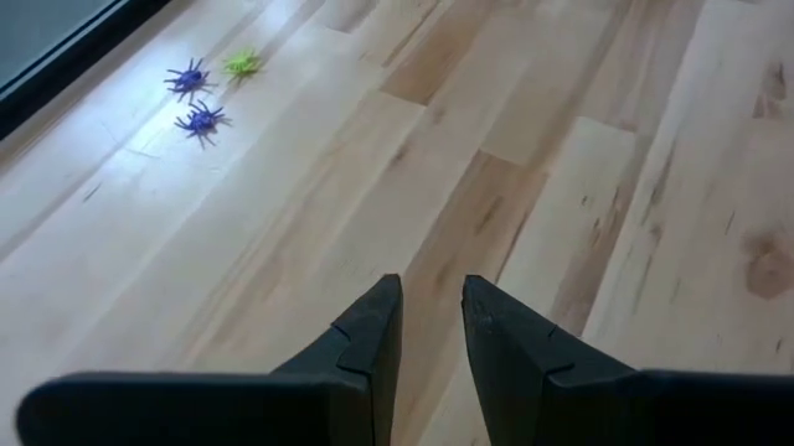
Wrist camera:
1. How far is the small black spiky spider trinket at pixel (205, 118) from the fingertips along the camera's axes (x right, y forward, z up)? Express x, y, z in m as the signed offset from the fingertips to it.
(-0.147, 0.172, 0.095)
